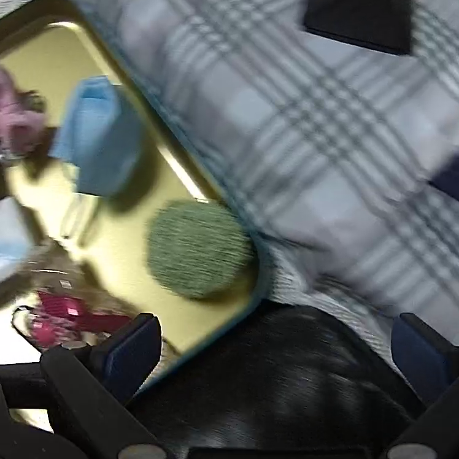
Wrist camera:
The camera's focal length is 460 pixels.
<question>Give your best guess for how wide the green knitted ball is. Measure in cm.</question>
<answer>5.8</answer>
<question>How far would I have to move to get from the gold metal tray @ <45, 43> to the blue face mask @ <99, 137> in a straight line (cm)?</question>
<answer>14.9</answer>
